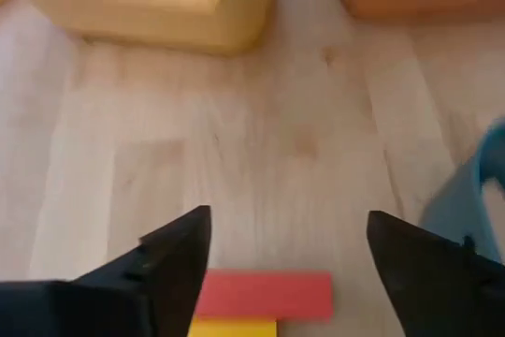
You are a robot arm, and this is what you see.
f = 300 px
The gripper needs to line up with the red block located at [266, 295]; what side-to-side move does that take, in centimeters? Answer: Left 1.2 cm.
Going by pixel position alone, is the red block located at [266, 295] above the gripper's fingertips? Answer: No.
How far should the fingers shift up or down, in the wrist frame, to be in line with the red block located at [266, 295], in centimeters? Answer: Down 6.6 cm.
